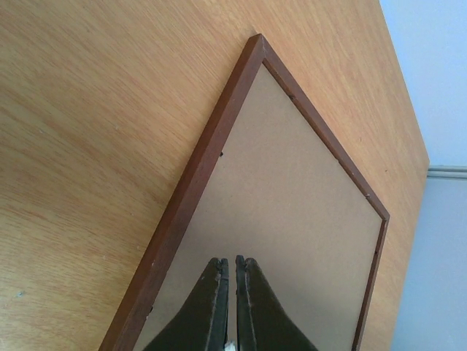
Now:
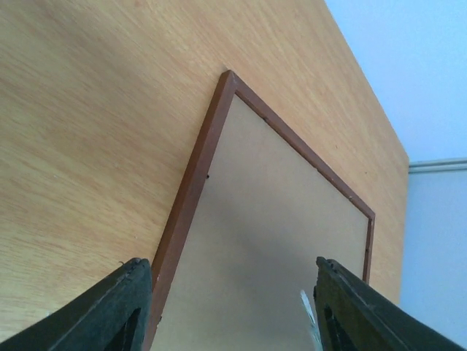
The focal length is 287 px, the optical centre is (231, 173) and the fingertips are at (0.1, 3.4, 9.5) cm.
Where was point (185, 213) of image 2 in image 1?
[192, 192]
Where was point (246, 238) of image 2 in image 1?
[254, 227]
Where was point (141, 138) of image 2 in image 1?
[149, 99]
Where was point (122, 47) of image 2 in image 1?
out of view
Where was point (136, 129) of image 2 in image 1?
[144, 87]
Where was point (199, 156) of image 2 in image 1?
[214, 129]
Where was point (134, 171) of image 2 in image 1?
[137, 137]
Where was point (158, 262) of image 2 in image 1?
[155, 245]
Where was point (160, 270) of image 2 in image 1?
[156, 254]
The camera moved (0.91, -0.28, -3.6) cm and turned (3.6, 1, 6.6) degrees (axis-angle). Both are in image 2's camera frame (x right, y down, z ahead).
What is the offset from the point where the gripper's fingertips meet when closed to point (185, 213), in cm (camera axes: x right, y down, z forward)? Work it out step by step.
Match in image 1: (192, 192)
Lens distortion: small
Without the rotation = (192, 192) rotated by (-3.6, -1, -6.6) degrees = (190, 215)
Parallax in x = 190 − 185 = 5 px, too small to triangulate
Depth ≈ 25.3 cm
Right of the camera = (x − centre x) × depth / focal length = (185 − 231) × 25.3 / 287 = -4.1 cm
Down from the camera = (y − centre y) × depth / focal length = (213 − 173) × 25.3 / 287 = 3.5 cm
Offset = (right, down, depth) − fingertips = (-4.1, 3.5, 25.3) − (0.1, 3.4, 9.5) = (-4.2, 0.1, 15.8) cm
Between the fingers? no
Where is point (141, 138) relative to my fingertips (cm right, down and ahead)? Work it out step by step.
Match in image 1: (149, 99)
Lens distortion: small
Without the rotation = (149, 99) rotated by (-3.6, -1, -6.6) degrees = (138, 128)
Parallax in y = 128 − 138 = -10 px
Pixels from centre = 128 − 173 = -45 px
Depth = (focal length × move down − pixels from centre × move ahead) / parallax = (287 × (-0.28) − (-45) × (-3.6)) / (-10) = (-80.36 − 162) / (-10) = -242.36 / (-10) = 24.2 cm
Right of the camera = (x − centre x) × depth / focal length = (141 − 231) × 24.2 / 287 = -7.6 cm
Down from the camera = (y − centre y) × depth / focal length = (138 − 173) × 24.2 / 287 = -3.0 cm
Offset = (right, down, depth) − fingertips = (-7.6, -3.0, 24.2) − (0.1, 3.4, 9.5) = (-7.7, -6.4, 14.7) cm
Between the fingers? no
